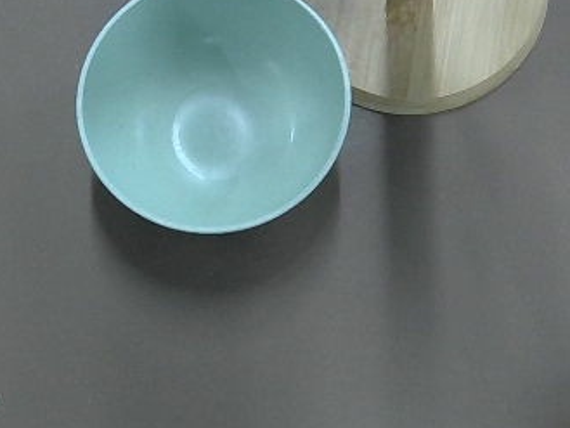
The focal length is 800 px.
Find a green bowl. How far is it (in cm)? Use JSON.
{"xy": [215, 94], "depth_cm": 44.2}
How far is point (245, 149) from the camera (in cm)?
43.6
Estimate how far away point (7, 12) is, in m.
0.476
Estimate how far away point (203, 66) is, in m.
0.440
